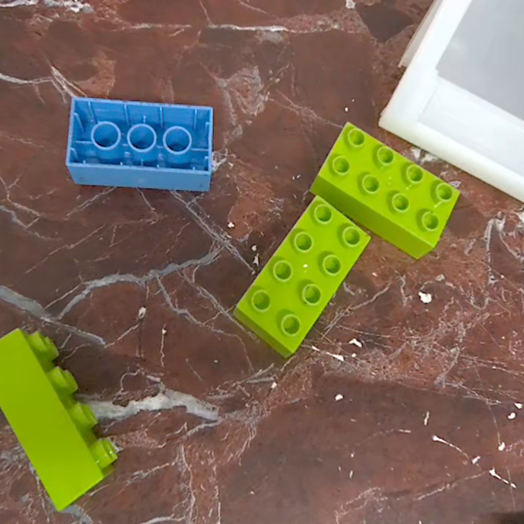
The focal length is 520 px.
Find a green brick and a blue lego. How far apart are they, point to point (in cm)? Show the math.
Green brick: pixel (71, 460), depth ≈ 19.5 cm
Blue lego: pixel (133, 143), depth ≈ 24.6 cm
Gap across the image ≈ 12.3 cm
Depth gap = 24.6 − 19.5 = 5.1 cm
Distance = √(gap across the image² + depth gap²) = √(12.3² + 5.1²) = 13.3 cm
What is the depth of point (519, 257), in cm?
26.9
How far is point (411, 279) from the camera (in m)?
0.26
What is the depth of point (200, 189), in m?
0.25
